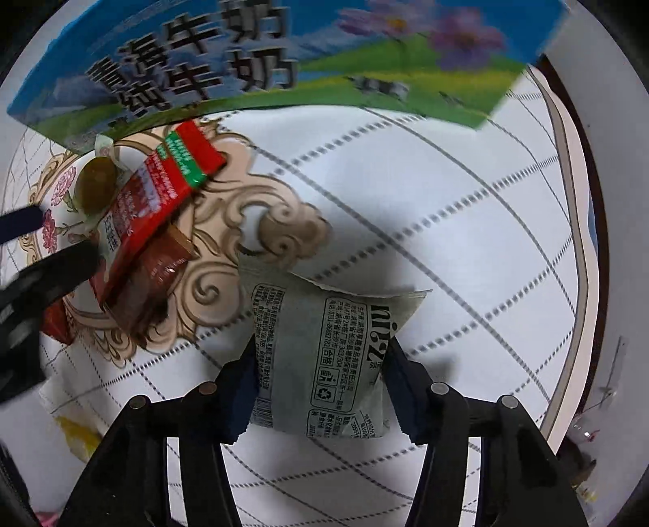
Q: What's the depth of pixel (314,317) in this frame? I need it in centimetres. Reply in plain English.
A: Pixel (314,317) appears at a camera distance of 9.7 centimetres.
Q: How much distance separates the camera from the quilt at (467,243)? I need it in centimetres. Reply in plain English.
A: Along the camera's viewing axis, the quilt at (467,243) is 10.8 centimetres out.
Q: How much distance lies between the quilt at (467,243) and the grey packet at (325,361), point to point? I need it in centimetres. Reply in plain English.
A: As the crow flies, the quilt at (467,243) to the grey packet at (325,361) is 8.7 centimetres.
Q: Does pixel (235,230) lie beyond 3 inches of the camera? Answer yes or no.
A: yes
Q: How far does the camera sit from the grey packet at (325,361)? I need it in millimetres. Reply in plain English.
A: In camera coordinates, the grey packet at (325,361) has a depth of 93 millimetres.
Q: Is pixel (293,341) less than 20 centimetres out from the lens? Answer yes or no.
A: yes
